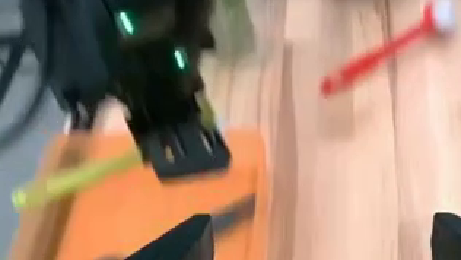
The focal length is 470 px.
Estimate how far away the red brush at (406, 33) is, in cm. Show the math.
Real size ≈ 18.3 cm
Edges: (324, 78), (453, 9)
Size in the image = √((453 − 324)² + (78 − 9)²) = 146 px
Distance from the camera = focal length × real size ÷ size in the image = 470 × 18.3 ÷ 146 = 58.9 cm
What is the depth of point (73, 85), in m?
0.307
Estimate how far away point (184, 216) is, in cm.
53.6
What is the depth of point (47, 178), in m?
0.527
